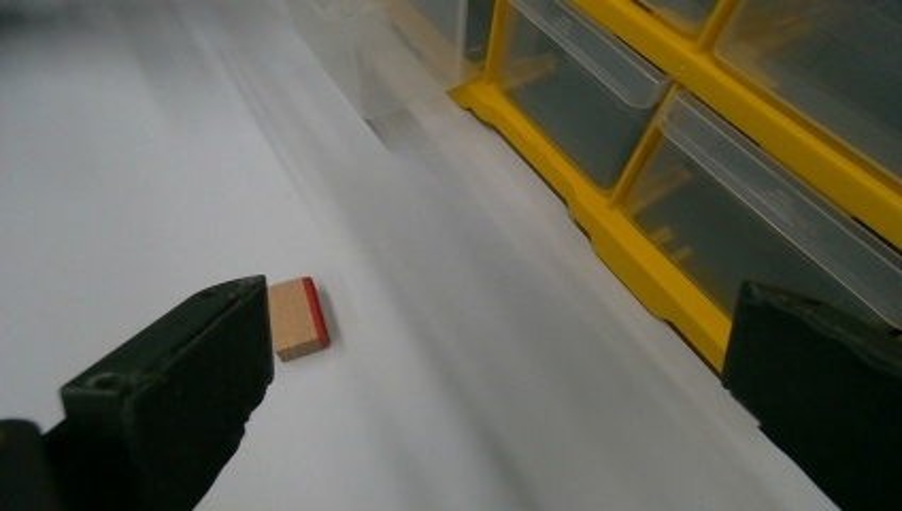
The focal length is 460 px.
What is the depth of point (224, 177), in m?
0.28
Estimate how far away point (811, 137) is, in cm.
15.6
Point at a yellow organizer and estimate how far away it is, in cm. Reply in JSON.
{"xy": [849, 182], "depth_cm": 14.9}
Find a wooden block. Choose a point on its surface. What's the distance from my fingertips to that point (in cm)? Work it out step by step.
Where the fingertips would meet: at (486, 282), depth: about 11.2 cm
Wooden block: at (296, 314), depth: about 22.3 cm
Forward = object depth - fingertip depth = 22.3 - 11.2 = 11.1 cm
Right of the fingertips: about -8.3 cm
Down from the fingertips: about 2.2 cm
Distance = sqrt(forward^2 + right^2 + down^2) = sqrt(11.1^2 + (-8.3)^2 + 2.2^2) = 14.0 cm
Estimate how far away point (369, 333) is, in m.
0.23
